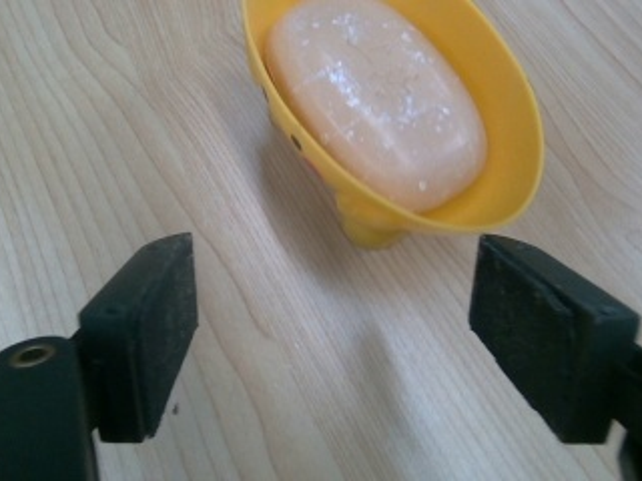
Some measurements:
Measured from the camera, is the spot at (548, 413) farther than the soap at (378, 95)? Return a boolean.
False
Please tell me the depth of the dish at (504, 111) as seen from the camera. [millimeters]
146 mm
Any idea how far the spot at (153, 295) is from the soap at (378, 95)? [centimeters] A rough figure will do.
10 cm
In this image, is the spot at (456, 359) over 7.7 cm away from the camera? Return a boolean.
True
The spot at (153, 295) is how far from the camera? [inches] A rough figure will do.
3 in
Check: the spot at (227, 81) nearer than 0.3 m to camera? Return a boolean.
True
